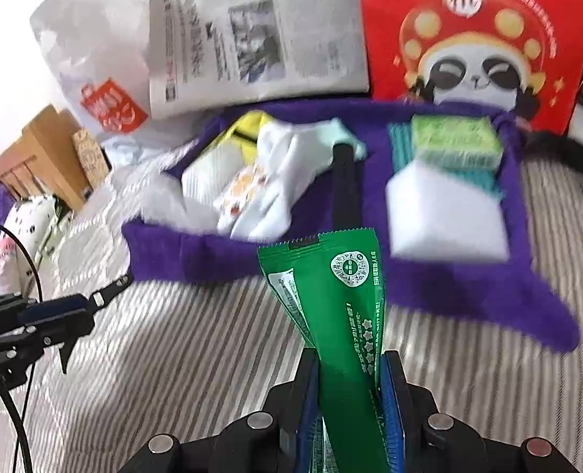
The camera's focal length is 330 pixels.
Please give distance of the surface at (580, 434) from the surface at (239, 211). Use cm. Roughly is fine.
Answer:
30 centimetres or so.
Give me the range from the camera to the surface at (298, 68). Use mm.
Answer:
Maybe 344 millimetres.
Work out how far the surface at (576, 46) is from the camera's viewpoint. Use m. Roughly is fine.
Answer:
I'd say 0.18 metres.
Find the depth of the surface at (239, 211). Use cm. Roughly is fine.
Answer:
27 centimetres, roughly.
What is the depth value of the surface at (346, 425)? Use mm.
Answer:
Looks like 100 millimetres.
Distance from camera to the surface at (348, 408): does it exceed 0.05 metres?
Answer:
Yep
